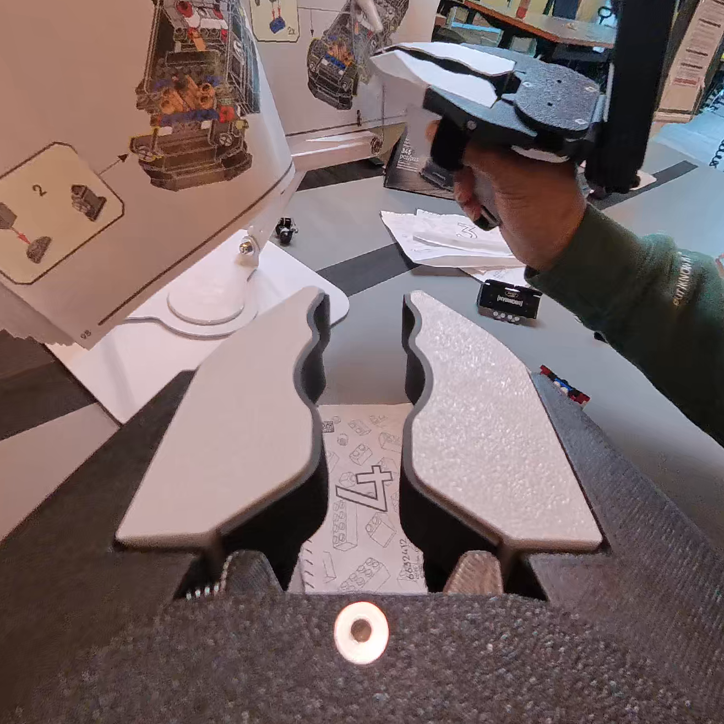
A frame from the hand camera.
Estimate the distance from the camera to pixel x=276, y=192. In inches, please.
8.0 inches
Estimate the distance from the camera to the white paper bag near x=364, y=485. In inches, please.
11.9 inches
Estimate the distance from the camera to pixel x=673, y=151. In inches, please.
57.5 inches
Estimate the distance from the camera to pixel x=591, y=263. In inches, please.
12.0 inches
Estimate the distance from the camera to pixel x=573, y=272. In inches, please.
12.2 inches
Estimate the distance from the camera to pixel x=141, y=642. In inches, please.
2.0 inches
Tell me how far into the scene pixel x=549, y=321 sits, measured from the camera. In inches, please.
19.3 inches
